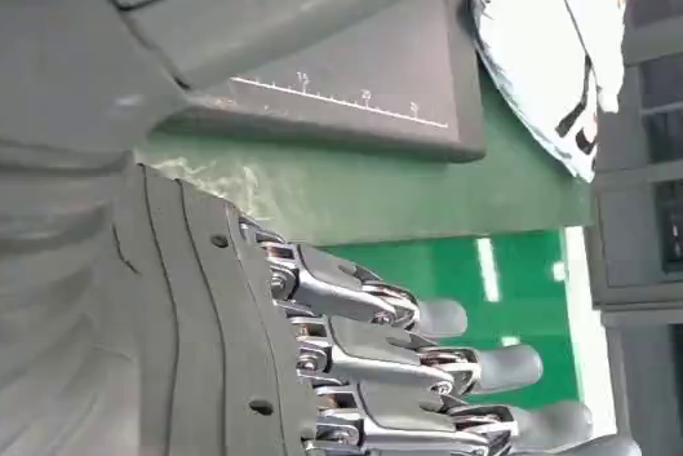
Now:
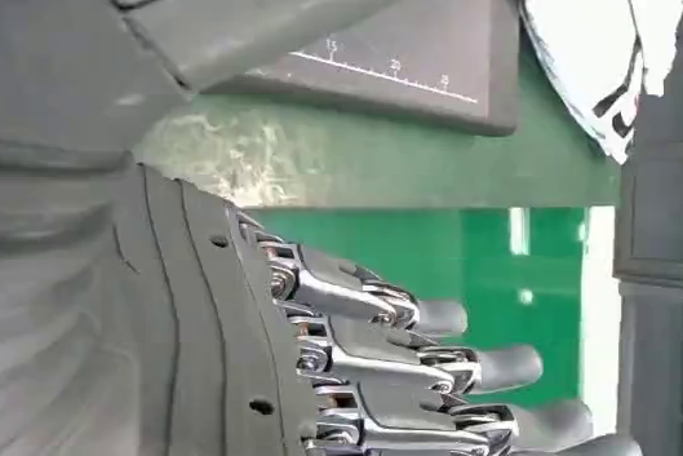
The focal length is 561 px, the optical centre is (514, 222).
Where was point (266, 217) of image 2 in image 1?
hidden
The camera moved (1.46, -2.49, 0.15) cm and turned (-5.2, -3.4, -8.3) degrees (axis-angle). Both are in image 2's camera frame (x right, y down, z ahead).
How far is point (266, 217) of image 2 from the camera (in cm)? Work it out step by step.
Same point in image 1: hidden, so can't triangulate
Depth: about 32.2 cm
